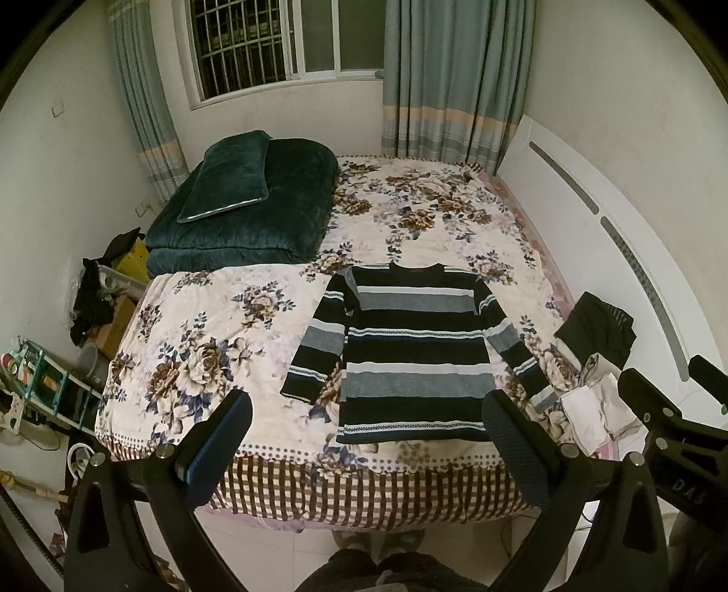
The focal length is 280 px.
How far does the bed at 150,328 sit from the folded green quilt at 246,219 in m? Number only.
0.566
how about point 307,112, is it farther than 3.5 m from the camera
No
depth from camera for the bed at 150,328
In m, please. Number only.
0.828
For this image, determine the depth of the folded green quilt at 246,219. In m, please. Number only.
0.938
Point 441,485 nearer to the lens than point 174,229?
Yes
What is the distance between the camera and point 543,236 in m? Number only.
1.133
